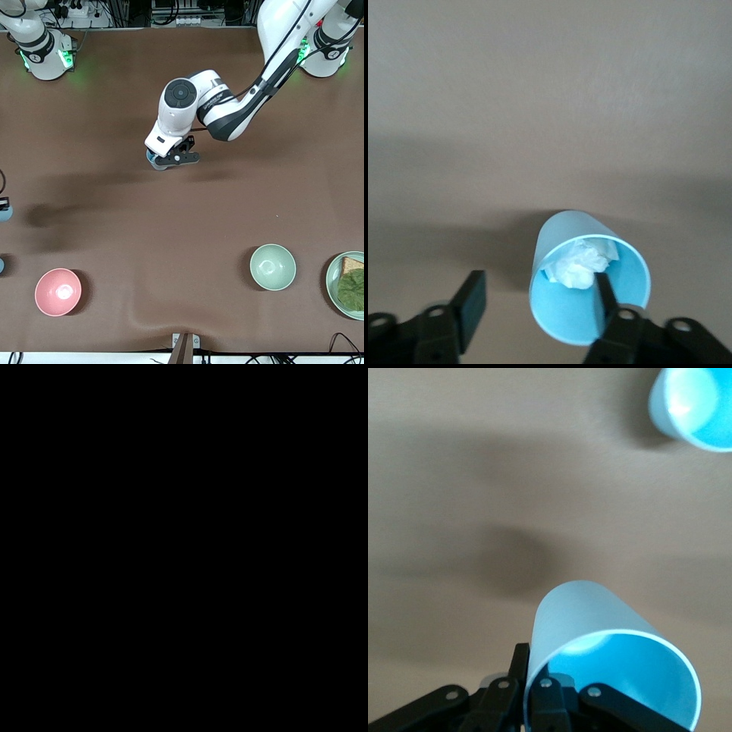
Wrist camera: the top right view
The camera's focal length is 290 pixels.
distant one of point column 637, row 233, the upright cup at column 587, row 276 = point column 637, row 233
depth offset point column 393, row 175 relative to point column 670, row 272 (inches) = -1.5
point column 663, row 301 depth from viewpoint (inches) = 10.8
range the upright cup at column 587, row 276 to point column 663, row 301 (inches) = 4.4
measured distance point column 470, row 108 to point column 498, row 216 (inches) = 3.5
